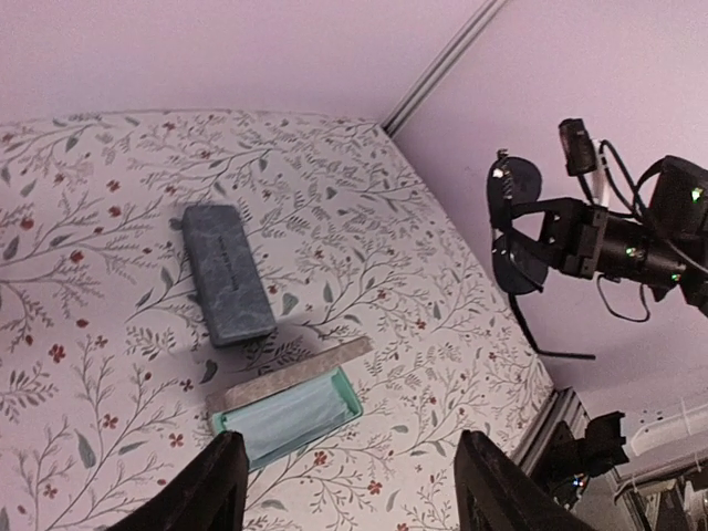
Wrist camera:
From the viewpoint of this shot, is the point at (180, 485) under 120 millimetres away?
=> Yep
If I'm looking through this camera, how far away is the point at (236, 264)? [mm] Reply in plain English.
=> That's 387 millimetres.
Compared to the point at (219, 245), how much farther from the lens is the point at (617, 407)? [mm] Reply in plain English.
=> Looks like 234 millimetres.
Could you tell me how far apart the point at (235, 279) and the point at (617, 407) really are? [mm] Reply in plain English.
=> Close to 788 millimetres.
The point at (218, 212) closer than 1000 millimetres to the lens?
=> Yep
